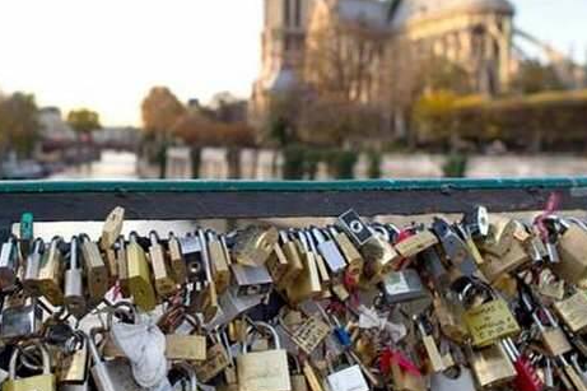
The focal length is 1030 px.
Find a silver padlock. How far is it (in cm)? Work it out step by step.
Location: (75, 280)
Edges: (74, 236), (77, 316)
Span in pixels = sqrt((77 - 74)^2 + (316 - 236)^2) = 80 px
Actual span ≈ 6.9 cm
Distance from the camera = focal length * actual span / span in pixels = 1030 * 6.9 / 80 = 88.8 cm
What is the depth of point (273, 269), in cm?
95.2
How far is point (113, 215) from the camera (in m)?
0.913
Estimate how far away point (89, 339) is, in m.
0.911
